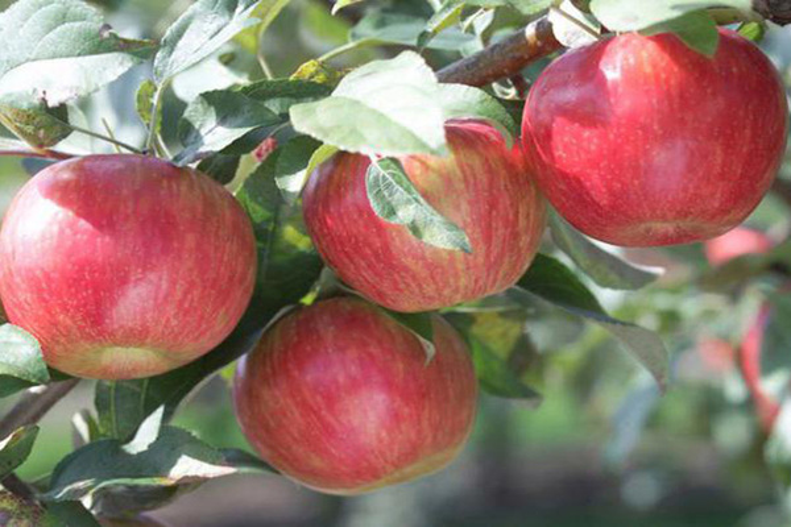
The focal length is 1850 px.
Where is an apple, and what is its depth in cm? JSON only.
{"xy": [657, 137], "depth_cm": 54.4}
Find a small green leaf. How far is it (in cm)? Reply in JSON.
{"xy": [136, 465], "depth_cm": 59.7}
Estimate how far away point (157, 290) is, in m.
0.575
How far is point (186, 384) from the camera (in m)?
0.638
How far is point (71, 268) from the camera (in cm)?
57.2
